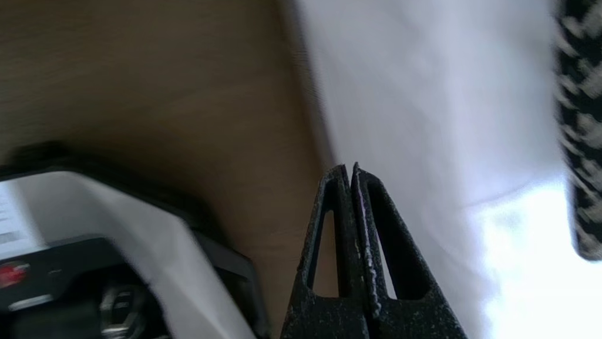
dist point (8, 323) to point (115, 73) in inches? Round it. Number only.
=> 17
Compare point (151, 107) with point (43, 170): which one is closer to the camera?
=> point (43, 170)
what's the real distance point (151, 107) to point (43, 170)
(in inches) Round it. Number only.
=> 11
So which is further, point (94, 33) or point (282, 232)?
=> point (282, 232)
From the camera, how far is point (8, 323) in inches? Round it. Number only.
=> 21
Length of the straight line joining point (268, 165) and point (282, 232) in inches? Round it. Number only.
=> 6
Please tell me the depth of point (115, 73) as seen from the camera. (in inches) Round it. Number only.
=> 27
